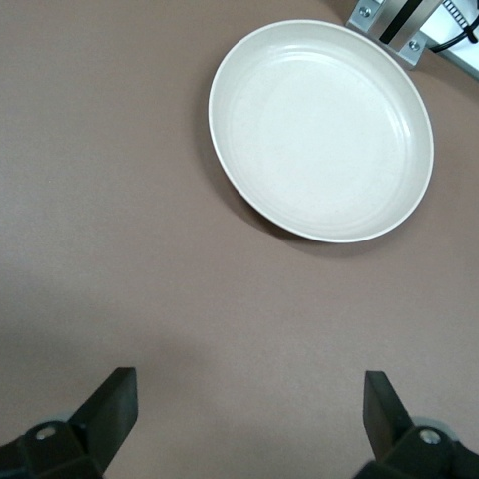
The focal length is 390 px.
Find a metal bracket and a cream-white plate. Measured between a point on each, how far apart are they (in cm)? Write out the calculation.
Metal bracket: at (387, 22), depth ≈ 36.1 cm
Cream-white plate: at (321, 130), depth ≈ 33.9 cm
Offset in the image plane ≈ 12.7 cm
Depth offset = 36.1 - 33.9 = 2.2 cm
Distance = sqrt(offset in the image plane^2 + depth offset^2) = sqrt(12.7^2 + 2.2^2) = 12.9 cm
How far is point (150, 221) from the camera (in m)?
0.29
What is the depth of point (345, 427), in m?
0.30
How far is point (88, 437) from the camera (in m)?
0.11
